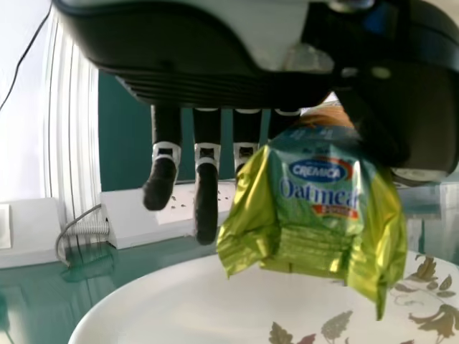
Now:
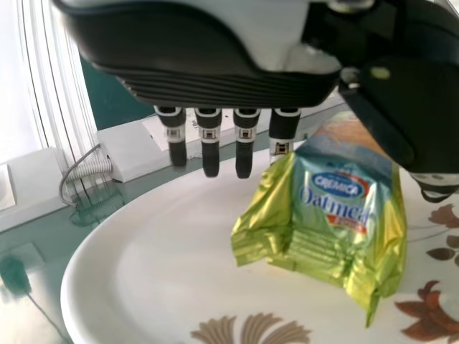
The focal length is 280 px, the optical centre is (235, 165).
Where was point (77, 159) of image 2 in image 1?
[76, 216]
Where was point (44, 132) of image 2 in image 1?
[50, 183]
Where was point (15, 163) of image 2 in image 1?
[17, 206]
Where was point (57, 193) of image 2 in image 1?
[52, 246]
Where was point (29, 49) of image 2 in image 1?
[50, 99]
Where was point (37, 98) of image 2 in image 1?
[50, 149]
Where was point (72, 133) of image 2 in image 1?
[76, 189]
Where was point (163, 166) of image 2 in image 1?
[157, 240]
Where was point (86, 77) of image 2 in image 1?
[99, 139]
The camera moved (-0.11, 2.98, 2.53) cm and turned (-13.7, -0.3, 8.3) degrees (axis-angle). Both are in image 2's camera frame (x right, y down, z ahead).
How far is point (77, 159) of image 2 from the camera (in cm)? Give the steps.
Same point in image 1: (76, 216)
Lens distortion: too large to triangulate
Depth ≈ 42.3 cm
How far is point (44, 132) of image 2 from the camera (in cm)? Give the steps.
Same point in image 1: (50, 183)
Lens distortion: too large to triangulate
Depth ≈ 39.3 cm
